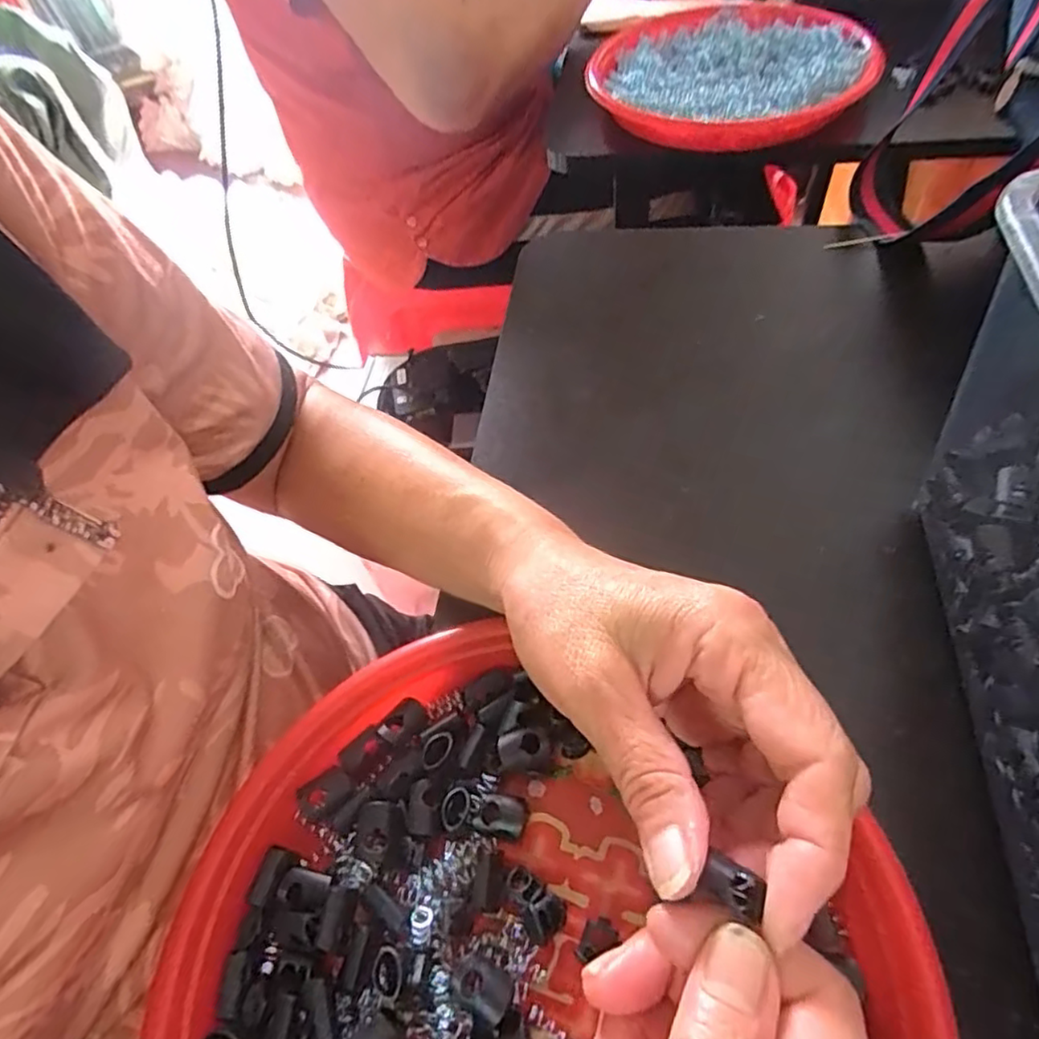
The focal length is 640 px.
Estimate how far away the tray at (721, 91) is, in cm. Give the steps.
Endpoints: (586, 89), (885, 56)
True size ≈ 26.4 cm
Size in pixels = √((885 − 586)² + (89 − 56)²) = 301 px
Distance = focal length × true size ÷ size in pixels = 640 × 26.4 ÷ 301 = 56.1 cm
